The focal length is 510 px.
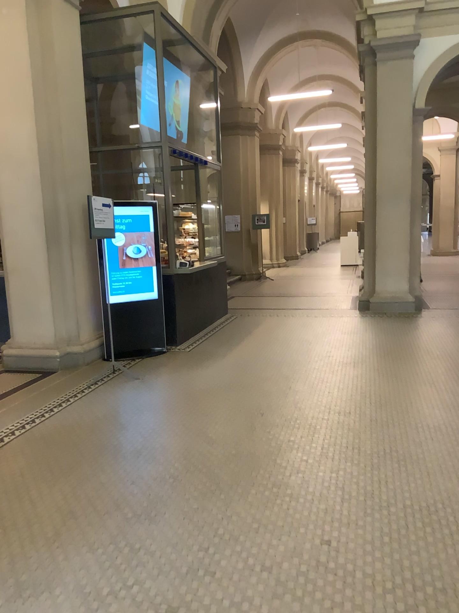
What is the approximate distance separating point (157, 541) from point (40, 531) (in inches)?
24.4

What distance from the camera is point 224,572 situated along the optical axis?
220cm

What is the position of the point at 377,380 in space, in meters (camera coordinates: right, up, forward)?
(1.34, -0.69, 4.64)

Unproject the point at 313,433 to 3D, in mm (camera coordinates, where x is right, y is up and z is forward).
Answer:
(588, -913, 3617)

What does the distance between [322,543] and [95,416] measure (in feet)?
7.51

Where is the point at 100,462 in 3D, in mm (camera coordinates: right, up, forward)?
(-836, -1010, 3273)

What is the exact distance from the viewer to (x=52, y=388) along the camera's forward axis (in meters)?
4.86

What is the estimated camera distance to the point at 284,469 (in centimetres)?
311

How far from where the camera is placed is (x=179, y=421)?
12.8ft

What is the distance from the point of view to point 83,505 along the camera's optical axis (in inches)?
109

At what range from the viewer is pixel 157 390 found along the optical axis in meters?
4.67

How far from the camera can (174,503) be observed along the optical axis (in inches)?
109

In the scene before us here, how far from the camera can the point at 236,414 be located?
4027 millimetres

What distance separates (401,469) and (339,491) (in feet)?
1.55

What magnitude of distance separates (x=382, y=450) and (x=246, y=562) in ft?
4.60

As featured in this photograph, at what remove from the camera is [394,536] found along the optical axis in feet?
7.88

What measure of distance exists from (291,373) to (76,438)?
2176mm
